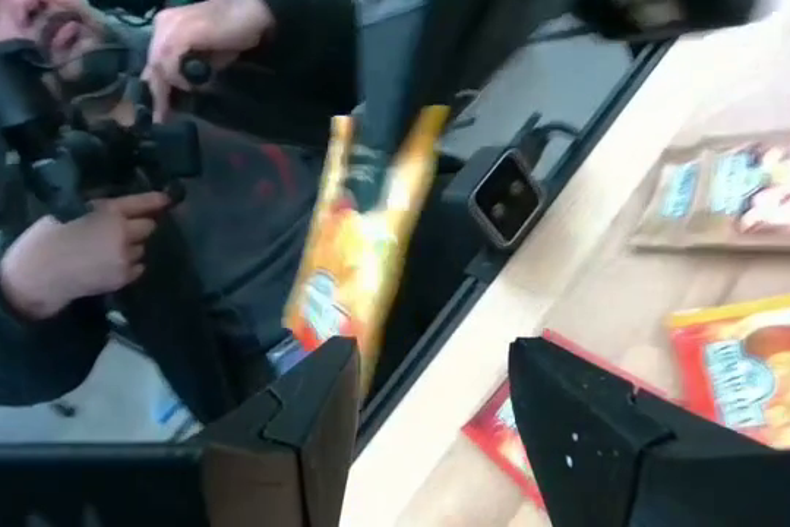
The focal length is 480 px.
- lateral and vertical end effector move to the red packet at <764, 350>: Right by 12.4 cm, down by 3.2 cm.
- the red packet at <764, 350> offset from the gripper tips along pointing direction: 5.2 cm.
